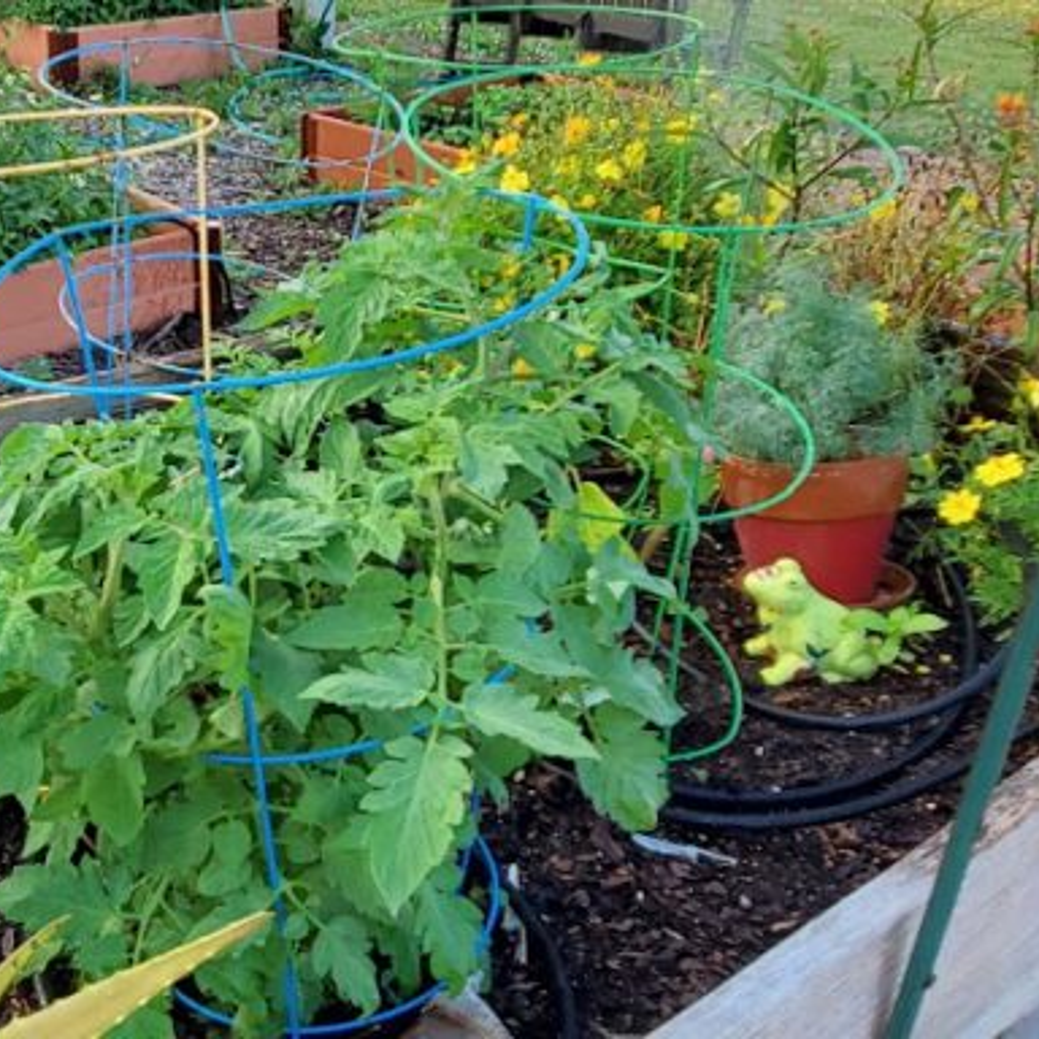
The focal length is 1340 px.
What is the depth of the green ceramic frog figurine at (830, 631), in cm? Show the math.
Edge pixels: (750, 636), (946, 627)
Physical size ≈ 33.7 cm
Size in the image = sqrt((946 - 750)^2 + (636 - 627)^2) = 196 px
Distance from the camera = focal length * physical size / size in the image = 1340 * 33.7 / 196 = 230.4 cm
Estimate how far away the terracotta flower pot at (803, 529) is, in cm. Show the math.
Edge pixels: (719, 485), (907, 485)
Physical size ≈ 33.7 cm
Size in the image = 907 - 719 = 188 px
Distance from the camera = focal length * physical size / size in the image = 1340 * 33.7 / 188 = 240.2 cm
